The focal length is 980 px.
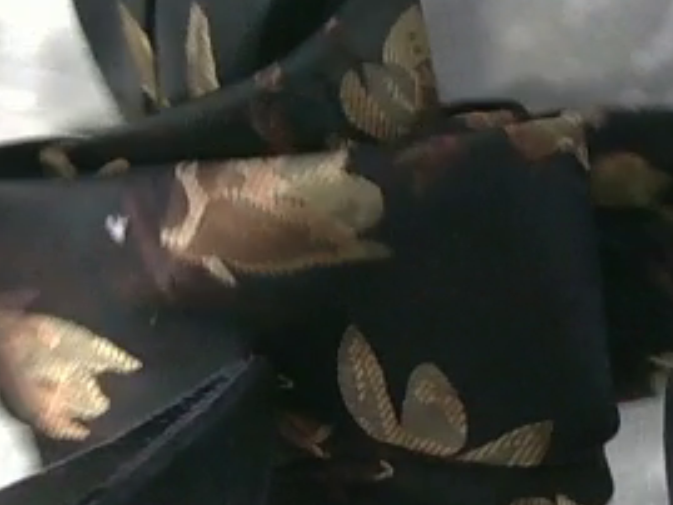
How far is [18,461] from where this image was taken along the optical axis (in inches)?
8.25

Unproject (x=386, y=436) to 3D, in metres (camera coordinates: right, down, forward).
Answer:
(0.008, 0.027, 0.144)

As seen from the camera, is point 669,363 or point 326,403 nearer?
point 326,403

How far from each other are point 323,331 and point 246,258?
1.5 cm

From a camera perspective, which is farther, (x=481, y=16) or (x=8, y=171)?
(x=481, y=16)

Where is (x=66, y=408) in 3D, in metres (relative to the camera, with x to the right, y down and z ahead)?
(-0.041, 0.024, 0.159)

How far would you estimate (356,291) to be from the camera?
13.5 centimetres

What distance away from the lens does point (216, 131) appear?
0.14m

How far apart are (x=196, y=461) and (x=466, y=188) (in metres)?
0.05

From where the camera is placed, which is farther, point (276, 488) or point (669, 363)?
point (669, 363)

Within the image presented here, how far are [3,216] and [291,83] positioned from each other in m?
0.05

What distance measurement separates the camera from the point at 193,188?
0.14 m

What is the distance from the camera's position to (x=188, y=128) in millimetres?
140

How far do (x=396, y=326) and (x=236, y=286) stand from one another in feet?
0.07

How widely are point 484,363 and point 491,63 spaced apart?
69mm

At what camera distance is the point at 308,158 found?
0.13 metres

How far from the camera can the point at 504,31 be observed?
18.0 centimetres

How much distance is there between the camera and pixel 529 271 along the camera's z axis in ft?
0.43

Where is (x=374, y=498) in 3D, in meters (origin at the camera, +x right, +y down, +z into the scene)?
(0.006, 0.037, 0.149)

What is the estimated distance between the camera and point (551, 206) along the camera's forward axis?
128 mm

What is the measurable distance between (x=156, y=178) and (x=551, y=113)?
73 mm
